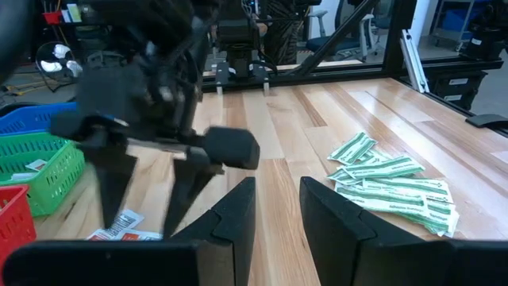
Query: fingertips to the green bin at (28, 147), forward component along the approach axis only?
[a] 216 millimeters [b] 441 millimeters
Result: a
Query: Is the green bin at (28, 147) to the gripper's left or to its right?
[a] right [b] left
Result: b
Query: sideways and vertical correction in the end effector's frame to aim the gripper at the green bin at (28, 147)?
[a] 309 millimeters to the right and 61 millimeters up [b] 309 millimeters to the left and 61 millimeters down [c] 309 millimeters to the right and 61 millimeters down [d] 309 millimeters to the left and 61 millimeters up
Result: b
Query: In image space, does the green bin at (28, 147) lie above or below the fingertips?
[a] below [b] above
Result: b
